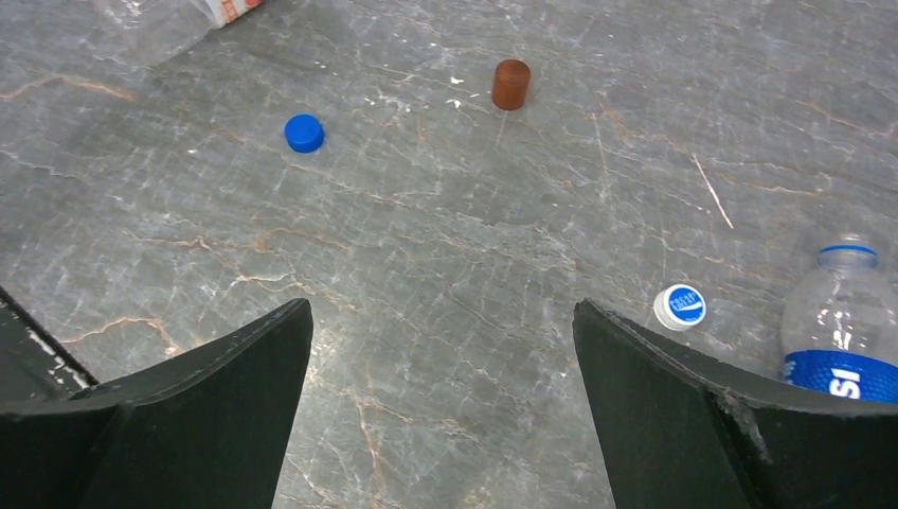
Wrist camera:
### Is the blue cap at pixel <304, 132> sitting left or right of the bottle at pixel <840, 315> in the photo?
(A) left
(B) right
A

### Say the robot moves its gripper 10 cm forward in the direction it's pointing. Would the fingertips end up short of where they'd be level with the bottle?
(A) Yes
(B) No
B

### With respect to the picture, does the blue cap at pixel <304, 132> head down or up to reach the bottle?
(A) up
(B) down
B

